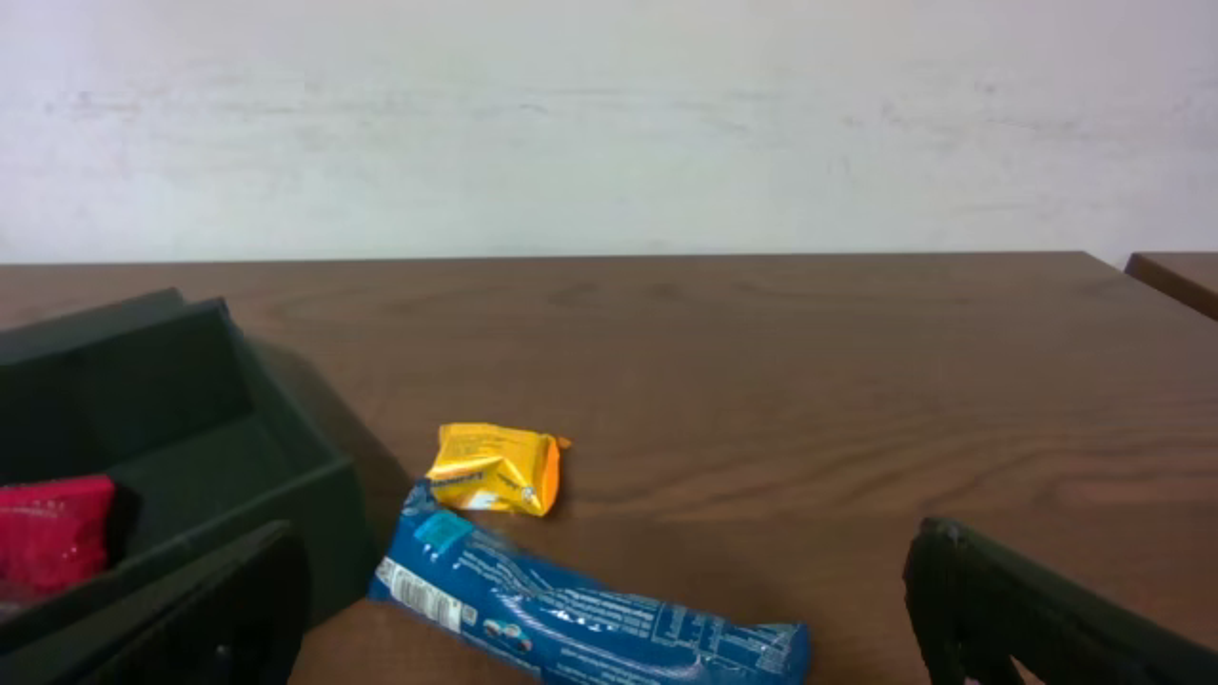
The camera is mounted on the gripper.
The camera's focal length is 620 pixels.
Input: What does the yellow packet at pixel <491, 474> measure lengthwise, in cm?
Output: 6.1 centimetres
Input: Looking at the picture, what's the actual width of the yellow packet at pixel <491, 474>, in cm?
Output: 4.1 centimetres
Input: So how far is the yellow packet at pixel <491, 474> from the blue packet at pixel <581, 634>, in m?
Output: 0.106 metres
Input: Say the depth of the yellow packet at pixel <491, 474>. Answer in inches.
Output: 12.1 inches
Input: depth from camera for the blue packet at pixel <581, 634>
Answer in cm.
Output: 22.2 centimetres
